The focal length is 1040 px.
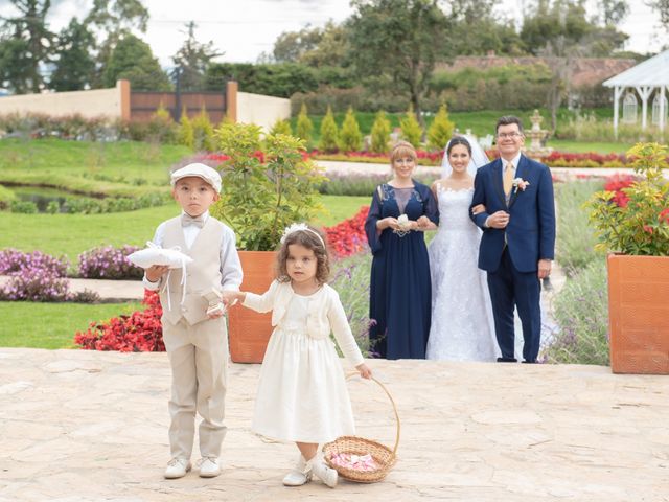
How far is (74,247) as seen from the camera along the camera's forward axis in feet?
43.1

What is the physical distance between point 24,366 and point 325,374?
279 cm

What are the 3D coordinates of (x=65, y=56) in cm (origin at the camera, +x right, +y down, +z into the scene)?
(-1368, -985, 5278)

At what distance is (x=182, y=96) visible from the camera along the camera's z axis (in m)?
37.4

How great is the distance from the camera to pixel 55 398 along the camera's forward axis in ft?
17.8

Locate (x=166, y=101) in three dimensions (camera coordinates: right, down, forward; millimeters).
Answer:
(-6042, -5364, 37406)

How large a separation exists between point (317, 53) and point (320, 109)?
11.1 metres

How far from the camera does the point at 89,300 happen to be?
9.86m

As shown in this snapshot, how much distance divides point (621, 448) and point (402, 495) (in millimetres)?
1220

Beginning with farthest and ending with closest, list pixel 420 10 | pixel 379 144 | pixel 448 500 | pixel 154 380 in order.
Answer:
pixel 420 10, pixel 379 144, pixel 154 380, pixel 448 500

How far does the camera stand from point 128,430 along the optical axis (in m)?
4.84

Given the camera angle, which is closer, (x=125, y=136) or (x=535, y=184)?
(x=535, y=184)

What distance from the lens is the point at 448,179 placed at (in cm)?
705

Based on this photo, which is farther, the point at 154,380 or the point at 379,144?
the point at 379,144

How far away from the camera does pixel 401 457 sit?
14.6ft

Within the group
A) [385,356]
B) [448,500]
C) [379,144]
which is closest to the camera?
[448,500]

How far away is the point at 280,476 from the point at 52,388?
2.00 m

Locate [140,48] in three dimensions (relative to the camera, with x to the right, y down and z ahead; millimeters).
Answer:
(-9235, -9633, 49469)

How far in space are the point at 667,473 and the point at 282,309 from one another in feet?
5.59

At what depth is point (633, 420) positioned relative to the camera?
16.6 ft

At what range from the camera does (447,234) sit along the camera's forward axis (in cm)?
711

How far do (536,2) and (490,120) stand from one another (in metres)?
24.6

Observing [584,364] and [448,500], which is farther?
[584,364]
